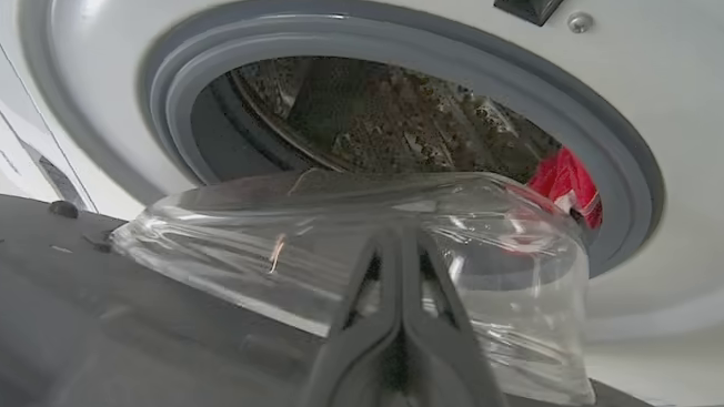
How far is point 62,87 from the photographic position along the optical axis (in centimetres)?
34.1

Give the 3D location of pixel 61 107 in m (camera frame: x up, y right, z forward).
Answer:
(0.063, -0.195, 0.357)

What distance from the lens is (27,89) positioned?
34.1 cm

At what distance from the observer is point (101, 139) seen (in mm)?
400

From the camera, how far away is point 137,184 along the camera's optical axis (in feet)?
1.400

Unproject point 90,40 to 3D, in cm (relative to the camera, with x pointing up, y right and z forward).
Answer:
(8.9, -14.7, 29.7)

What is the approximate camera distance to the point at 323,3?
0.226 metres

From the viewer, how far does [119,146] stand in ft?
1.322

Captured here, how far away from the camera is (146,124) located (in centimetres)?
36.5

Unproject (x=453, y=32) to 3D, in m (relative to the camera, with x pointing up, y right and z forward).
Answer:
(0.067, 0.036, 0.212)

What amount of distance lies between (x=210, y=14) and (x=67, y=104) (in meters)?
0.158

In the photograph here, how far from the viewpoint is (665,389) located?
568 millimetres

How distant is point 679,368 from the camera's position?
494mm
